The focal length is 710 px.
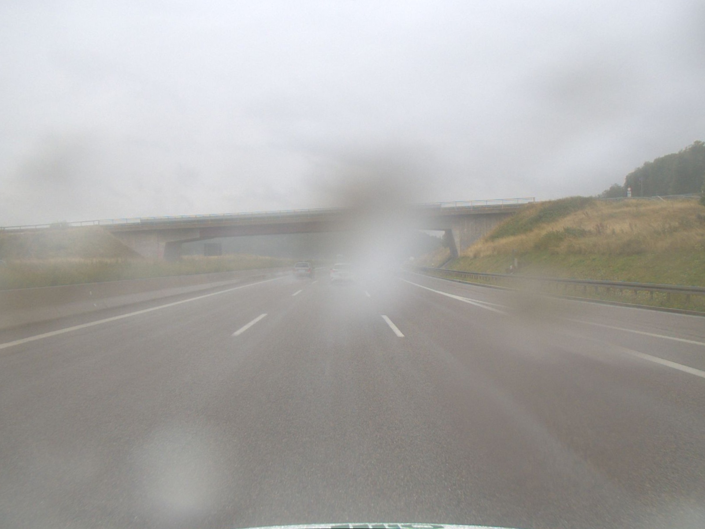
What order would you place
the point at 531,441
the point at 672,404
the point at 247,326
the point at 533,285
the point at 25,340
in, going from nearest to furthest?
the point at 531,441
the point at 672,404
the point at 25,340
the point at 247,326
the point at 533,285

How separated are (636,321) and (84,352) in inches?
567

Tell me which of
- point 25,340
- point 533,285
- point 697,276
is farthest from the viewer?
point 533,285

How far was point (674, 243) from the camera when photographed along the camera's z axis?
36613 mm

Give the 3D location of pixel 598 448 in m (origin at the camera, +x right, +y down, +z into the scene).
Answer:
(2.05, 1.47, 5.96)

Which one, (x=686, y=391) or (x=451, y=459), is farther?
(x=686, y=391)

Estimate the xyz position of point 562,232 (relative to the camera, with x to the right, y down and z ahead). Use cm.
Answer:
(1714, -249, 5825)

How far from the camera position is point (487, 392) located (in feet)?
28.3

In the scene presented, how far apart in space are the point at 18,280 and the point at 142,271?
1104 centimetres

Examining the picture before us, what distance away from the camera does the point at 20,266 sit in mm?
18163

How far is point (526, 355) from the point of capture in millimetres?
11955

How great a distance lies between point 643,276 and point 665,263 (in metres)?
1.16

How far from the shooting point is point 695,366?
1111 centimetres

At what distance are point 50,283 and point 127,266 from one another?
8.65 metres

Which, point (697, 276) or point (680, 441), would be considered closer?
point (680, 441)

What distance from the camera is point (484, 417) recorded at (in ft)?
23.3

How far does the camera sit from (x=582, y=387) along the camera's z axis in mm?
9003

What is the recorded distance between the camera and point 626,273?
123 feet

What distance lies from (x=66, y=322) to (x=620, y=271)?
30.2m

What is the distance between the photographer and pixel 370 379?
9.28 m

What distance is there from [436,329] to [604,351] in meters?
4.70

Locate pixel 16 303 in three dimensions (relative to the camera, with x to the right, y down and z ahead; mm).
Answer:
(-7427, 824, 15725)

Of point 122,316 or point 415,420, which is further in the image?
point 122,316
